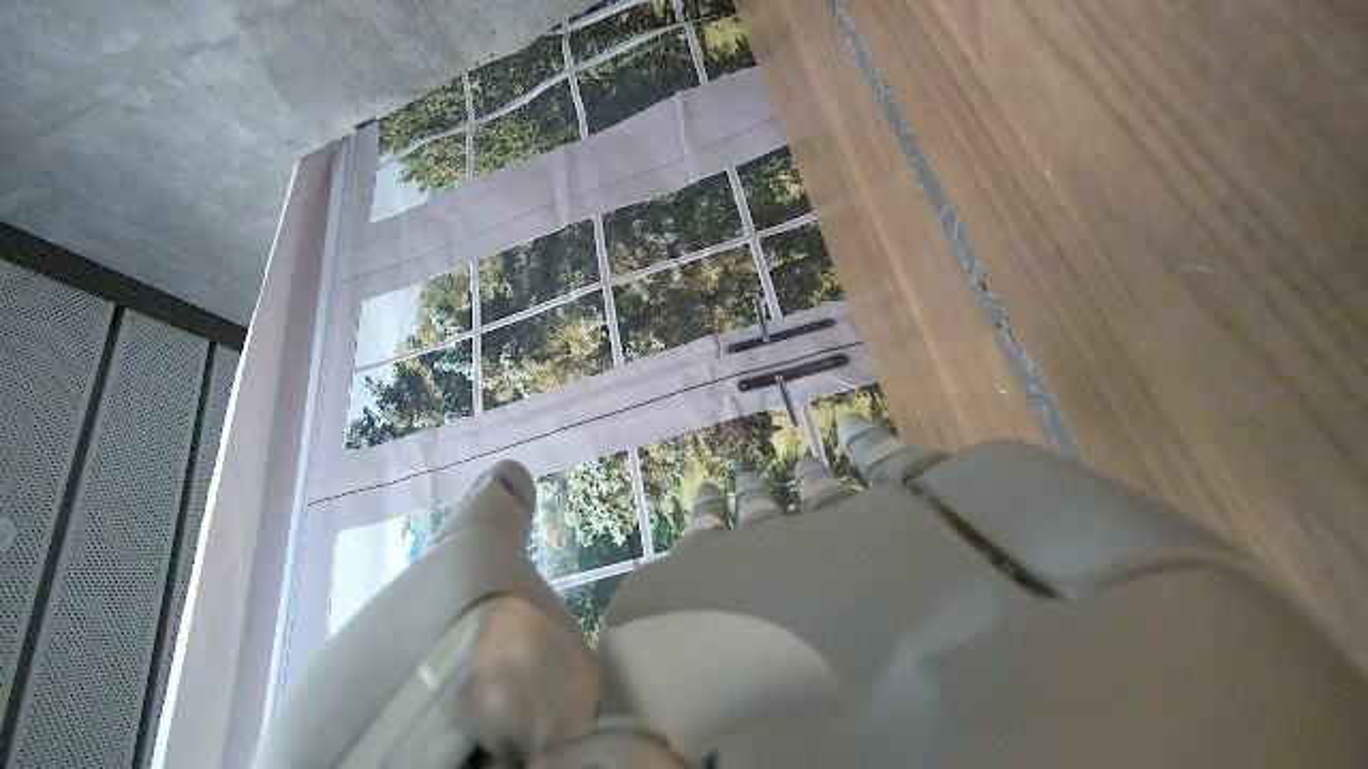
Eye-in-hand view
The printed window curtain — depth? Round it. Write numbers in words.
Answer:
sixty-seven centimetres
